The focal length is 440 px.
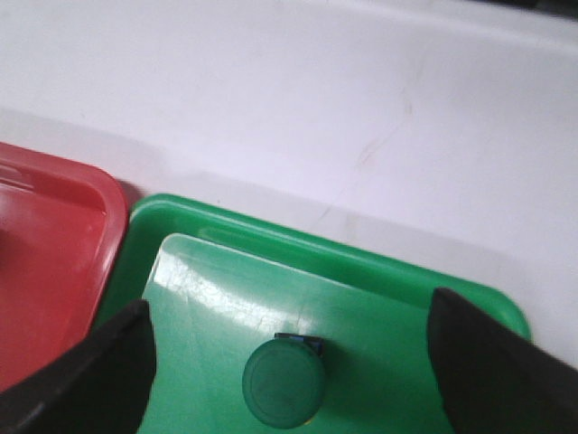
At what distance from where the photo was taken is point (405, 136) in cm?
29.9

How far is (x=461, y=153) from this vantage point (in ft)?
0.958

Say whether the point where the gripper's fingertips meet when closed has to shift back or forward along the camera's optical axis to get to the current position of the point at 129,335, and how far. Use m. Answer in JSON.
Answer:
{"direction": "back", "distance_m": 0.020}

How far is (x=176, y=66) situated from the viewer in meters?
0.329

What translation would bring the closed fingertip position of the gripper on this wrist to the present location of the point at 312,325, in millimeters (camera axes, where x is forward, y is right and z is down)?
(161, 13, 42)

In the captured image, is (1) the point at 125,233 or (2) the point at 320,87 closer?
(1) the point at 125,233

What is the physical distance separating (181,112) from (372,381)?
0.220m

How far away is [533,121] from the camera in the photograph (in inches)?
11.46

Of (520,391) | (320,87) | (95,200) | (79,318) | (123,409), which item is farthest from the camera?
(320,87)

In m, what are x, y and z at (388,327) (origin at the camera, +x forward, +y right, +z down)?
(0.271, 0.062, 0.074)

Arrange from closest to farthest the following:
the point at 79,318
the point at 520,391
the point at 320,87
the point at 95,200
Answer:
the point at 520,391 → the point at 79,318 → the point at 95,200 → the point at 320,87

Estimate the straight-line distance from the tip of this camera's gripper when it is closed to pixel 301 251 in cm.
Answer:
15.1

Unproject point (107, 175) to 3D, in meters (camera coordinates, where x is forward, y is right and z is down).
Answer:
(0.285, -0.114, -0.019)

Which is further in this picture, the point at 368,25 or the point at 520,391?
the point at 368,25

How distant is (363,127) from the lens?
0.996 ft

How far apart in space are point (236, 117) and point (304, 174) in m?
0.065

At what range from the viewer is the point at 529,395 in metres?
0.071

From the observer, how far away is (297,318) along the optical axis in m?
0.279

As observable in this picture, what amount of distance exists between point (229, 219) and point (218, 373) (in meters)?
0.097

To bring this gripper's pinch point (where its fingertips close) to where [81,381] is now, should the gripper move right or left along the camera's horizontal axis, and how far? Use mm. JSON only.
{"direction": "left", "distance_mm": 38}

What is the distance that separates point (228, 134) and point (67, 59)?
0.465ft

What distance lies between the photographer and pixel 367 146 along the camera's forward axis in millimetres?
300

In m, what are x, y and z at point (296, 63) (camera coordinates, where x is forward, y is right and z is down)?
(0.319, 0.008, -0.102)

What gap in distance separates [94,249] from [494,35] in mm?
308

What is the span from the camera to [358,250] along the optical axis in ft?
0.849

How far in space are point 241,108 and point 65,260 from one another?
0.160 m

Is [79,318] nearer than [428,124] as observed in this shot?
Yes
